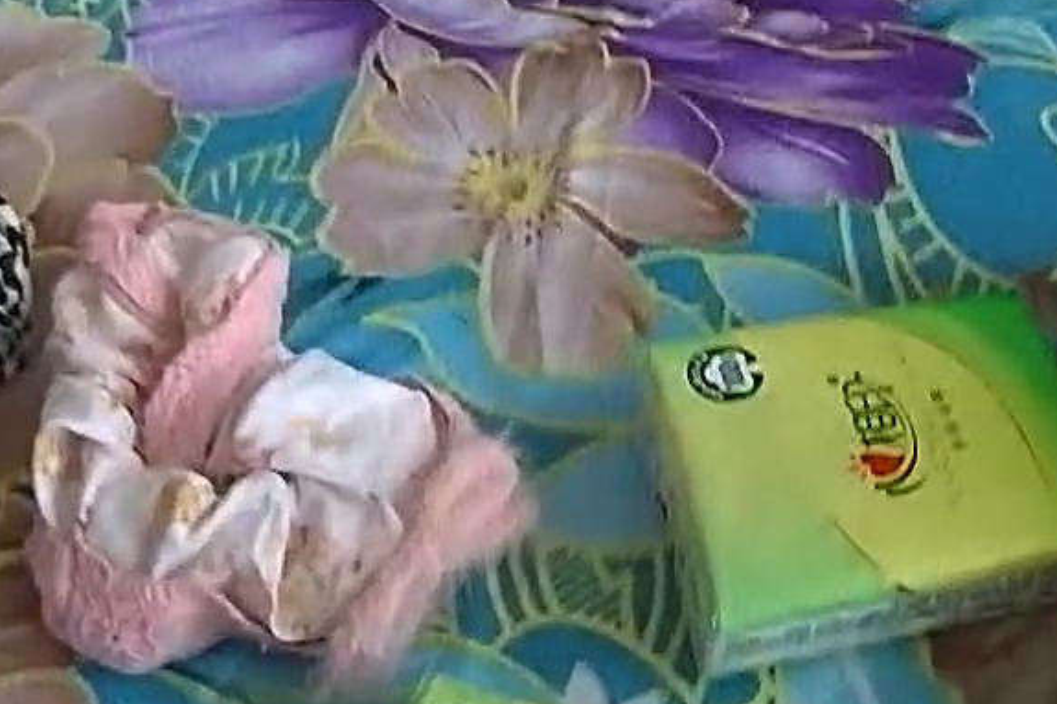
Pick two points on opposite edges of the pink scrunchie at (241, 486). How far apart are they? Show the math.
Physical span ≈ 5.8 cm
Opposite edges: (66, 644), (321, 352)
Span in pixels = √((321 - 66)² + (644 - 352)²) = 388 px
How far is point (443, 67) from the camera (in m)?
0.228
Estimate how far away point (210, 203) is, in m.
0.217
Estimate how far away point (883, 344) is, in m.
0.153
